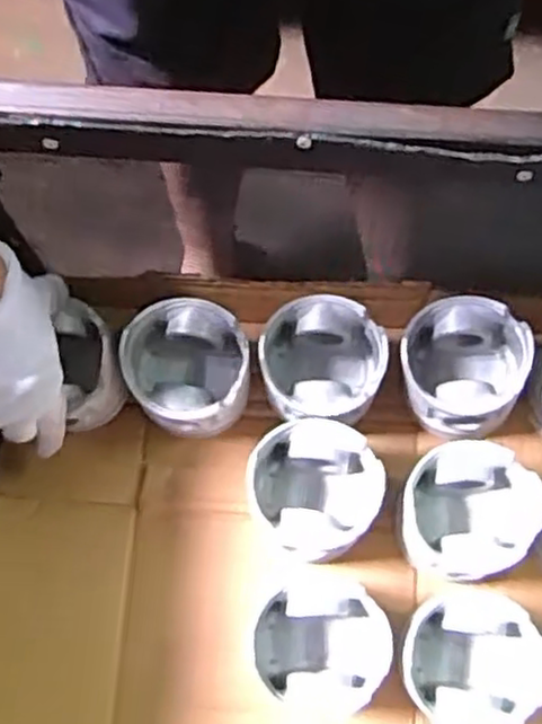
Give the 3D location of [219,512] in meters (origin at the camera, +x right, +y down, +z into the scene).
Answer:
(-0.040, 0.117, 0.617)

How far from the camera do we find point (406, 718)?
1.905 ft

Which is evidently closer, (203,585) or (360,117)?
(360,117)

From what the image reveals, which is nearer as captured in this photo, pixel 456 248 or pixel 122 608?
pixel 122 608

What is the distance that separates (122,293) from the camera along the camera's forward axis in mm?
625

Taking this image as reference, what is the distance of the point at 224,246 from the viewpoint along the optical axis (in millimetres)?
984

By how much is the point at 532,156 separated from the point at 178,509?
1.191 feet

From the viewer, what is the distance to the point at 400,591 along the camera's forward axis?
2.007 feet

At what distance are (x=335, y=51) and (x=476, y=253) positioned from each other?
237mm

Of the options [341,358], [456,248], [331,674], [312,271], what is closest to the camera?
[331,674]

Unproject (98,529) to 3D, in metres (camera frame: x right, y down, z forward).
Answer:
(-0.135, 0.131, 0.623)

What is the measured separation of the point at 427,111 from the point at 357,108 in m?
0.037

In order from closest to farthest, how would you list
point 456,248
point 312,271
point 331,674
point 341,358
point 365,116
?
point 365,116 < point 331,674 < point 341,358 < point 456,248 < point 312,271

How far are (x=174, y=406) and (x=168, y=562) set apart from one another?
0.405 feet

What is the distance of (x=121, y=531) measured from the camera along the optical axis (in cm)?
62.2

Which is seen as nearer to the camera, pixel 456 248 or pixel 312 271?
pixel 456 248

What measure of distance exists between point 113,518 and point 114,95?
32.4 cm

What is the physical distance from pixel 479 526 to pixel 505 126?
28.7 centimetres

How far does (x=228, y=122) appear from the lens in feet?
1.445

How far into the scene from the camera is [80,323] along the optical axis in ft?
2.004

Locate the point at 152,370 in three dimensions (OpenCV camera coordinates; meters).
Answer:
(-0.093, 0.007, 0.634)

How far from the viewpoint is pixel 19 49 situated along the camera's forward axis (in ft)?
4.299

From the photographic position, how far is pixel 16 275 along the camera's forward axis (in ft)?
1.564
